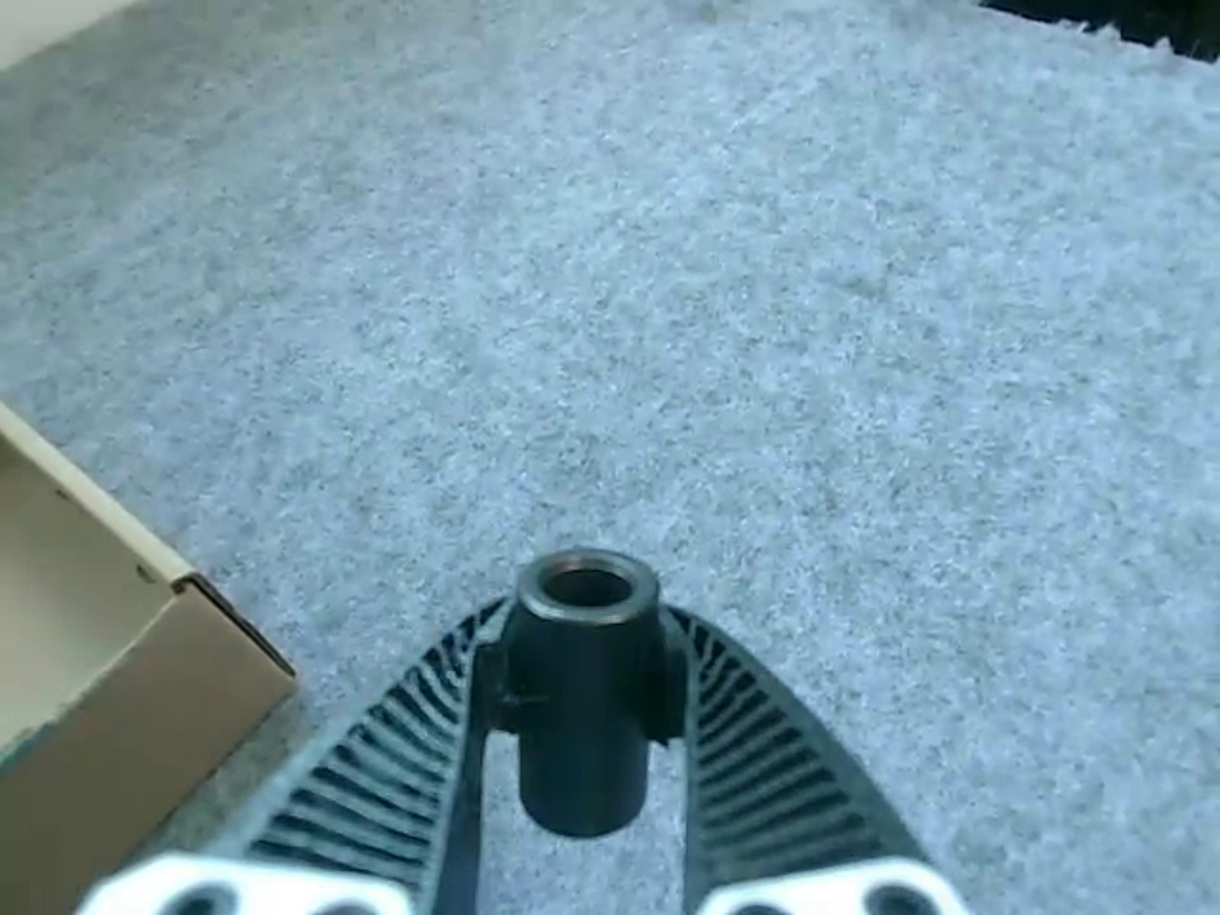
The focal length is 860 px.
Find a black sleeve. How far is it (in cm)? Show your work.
Position in the image: (578, 685)
Edge pixels: (590, 549), (590, 837)
Size in the image = 837 - 549 = 288 px
Actual size: about 4.1 cm
Distance = focal length * actual size / size in the image = 860 * 4.1 / 288 = 12.2 cm
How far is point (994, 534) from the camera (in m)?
0.209
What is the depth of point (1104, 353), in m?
0.240
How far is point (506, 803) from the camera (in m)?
0.181
